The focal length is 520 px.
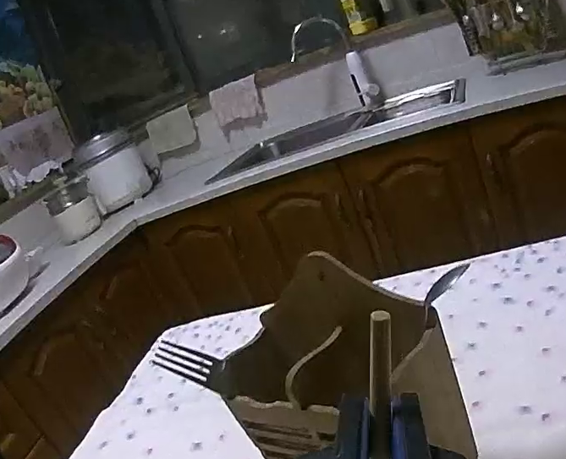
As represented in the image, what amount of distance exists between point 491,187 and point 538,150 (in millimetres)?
156

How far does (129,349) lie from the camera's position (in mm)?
1498

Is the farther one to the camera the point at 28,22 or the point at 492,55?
the point at 28,22

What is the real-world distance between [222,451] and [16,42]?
7.745 feet

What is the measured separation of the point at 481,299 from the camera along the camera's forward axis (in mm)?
524

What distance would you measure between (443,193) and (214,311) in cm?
84.7

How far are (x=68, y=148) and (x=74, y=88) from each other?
298 mm

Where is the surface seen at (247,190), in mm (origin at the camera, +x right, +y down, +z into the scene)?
(-102, -111, 1485)

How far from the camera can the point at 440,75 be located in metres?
1.665

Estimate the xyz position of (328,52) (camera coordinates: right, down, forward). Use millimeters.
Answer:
(145, -626, 1768)

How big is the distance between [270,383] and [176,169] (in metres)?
1.890

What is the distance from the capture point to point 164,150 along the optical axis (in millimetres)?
2137

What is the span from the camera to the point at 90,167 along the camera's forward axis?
1872mm

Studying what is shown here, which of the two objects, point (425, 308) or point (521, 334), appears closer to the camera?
point (425, 308)

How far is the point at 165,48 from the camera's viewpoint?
7.107 feet

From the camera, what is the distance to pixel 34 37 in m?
2.251

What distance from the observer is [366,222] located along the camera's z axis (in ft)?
4.634

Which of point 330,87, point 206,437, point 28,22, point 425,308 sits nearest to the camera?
point 425,308

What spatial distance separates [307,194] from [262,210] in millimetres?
144

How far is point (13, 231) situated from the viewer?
1797mm

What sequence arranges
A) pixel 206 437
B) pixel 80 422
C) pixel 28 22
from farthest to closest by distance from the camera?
pixel 28 22 > pixel 80 422 > pixel 206 437

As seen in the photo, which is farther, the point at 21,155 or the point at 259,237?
the point at 21,155

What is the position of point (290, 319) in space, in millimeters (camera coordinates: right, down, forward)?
(5, 63, 363)
